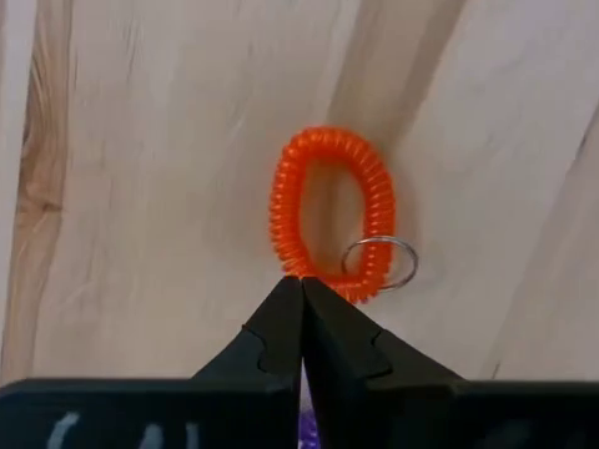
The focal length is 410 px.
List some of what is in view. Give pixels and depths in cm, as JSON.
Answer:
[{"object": "orange spring keychain", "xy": [331, 213], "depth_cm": 13.7}]

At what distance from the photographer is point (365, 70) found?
13.0 centimetres

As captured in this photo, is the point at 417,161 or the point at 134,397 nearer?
the point at 134,397

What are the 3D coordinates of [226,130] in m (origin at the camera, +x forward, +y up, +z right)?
(0.131, 0.031, -0.024)

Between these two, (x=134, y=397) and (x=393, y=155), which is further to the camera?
(x=393, y=155)

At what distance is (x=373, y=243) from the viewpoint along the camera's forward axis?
136mm

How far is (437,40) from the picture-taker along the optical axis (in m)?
0.13

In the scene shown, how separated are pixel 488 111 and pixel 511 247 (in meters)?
0.05

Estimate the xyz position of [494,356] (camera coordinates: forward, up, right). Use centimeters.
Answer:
(16.0, -5.1, 7.5)

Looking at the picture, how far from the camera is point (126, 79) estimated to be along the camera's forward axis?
0.12 metres

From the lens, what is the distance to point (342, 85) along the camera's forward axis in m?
0.13

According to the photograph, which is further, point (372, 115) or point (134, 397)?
point (372, 115)

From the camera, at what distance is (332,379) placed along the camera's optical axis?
0.07m

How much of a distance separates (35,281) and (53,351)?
1.13 inches

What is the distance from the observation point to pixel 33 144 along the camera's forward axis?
0.13 meters

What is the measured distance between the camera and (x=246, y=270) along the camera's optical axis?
0.14 meters

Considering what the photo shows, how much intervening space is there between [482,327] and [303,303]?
9.8cm

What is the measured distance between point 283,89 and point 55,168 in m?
0.08
